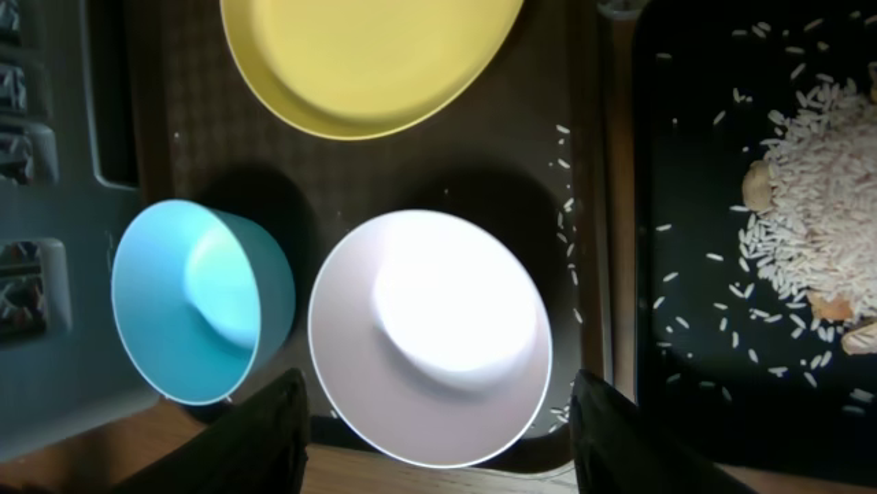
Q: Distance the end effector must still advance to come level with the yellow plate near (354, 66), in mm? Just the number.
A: 202
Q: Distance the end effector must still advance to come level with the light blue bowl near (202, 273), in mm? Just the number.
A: 196
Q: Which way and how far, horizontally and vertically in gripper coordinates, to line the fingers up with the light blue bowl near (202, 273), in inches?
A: 6.4 to the left; 2.9 down
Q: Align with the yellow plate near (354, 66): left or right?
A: left
